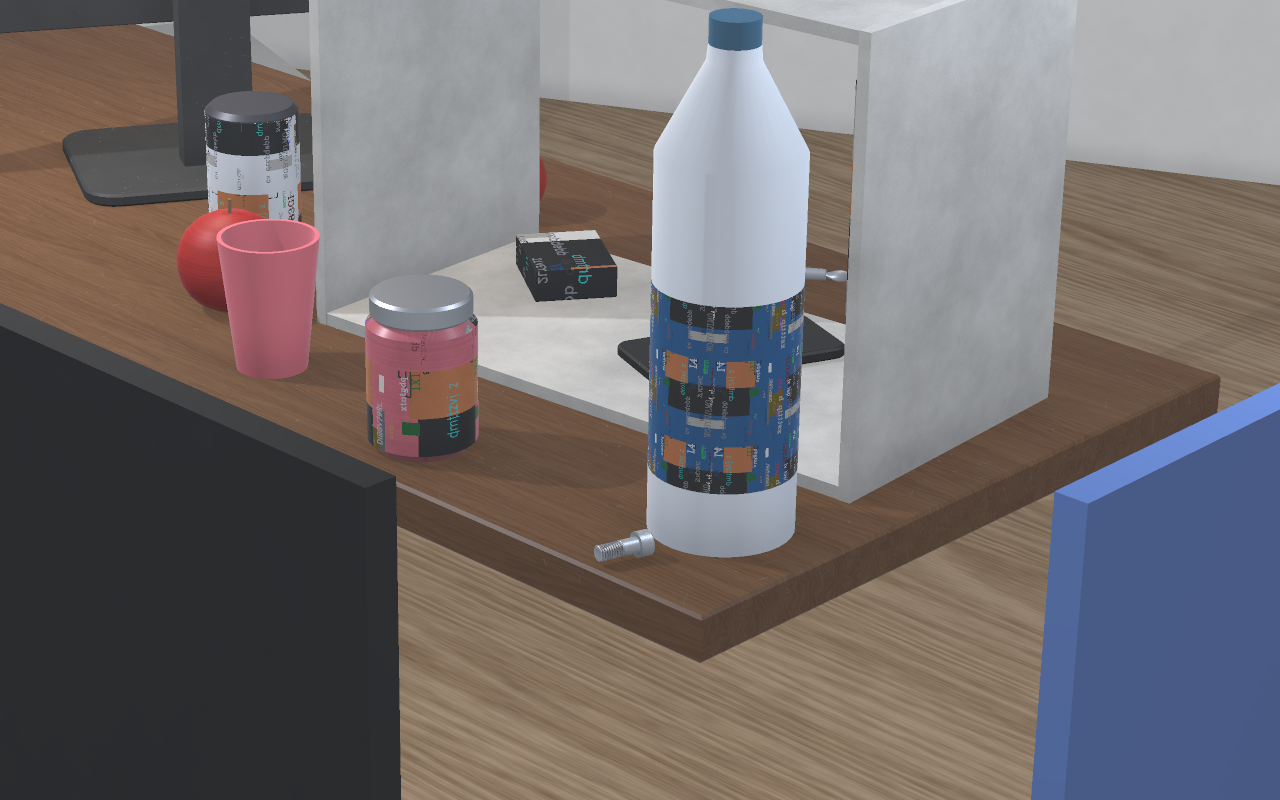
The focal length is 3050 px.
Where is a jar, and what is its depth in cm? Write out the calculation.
Position in the image: (421, 368)
Endpoints: (421, 274), (421, 461)
Span in the image = 461 - 274 = 187 px
Actual span: about 11.6 cm
Distance = focal length * actual span / span in the image = 3050 * 11.6 / 187 = 189.2 cm
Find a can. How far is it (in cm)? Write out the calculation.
Position in the image: (254, 154)
Endpoints: (206, 158), (299, 155)
Span in the image = sqrt((299 - 206)^2 + (158 - 155)^2) = 93 px
Actual span: about 6.5 cm
Distance = focal length * actual span / span in the image = 3050 * 6.5 / 93 = 213.2 cm
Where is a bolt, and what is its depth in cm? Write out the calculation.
Position in the image: (627, 546)
Endpoints: (595, 554), (654, 540)
Span in the image = sqrt((654 - 595)^2 + (554 - 540)^2) = 61 px
Actual span: about 3.6 cm
Distance = focal length * actual span / span in the image = 3050 * 3.6 / 61 = 180.0 cm
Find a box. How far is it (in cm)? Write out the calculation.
Position in the image: (566, 265)
Endpoints: (518, 268), (614, 263)
Span in the image = sqrt((614 - 518)^2 + (268 - 263)^2) = 96 px
Actual span: about 7.0 cm
Distance = focal length * actual span / span in the image = 3050 * 7.0 / 96 = 222.4 cm
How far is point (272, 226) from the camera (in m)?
2.02
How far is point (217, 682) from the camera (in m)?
1.59
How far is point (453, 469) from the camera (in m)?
1.87
